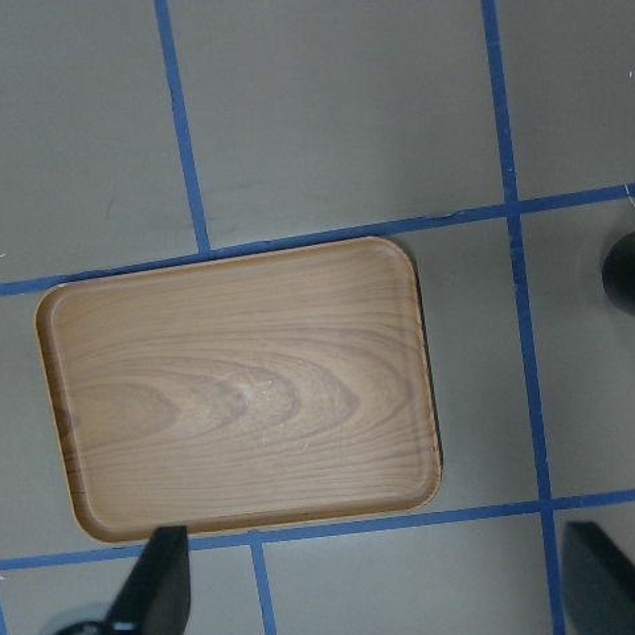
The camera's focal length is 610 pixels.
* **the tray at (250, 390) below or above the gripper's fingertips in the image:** Above.
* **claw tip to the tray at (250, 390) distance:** 13.7 in.
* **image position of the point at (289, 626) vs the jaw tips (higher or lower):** Lower.
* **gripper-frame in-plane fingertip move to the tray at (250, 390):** Left by 2.9 in, down by 1.4 in.
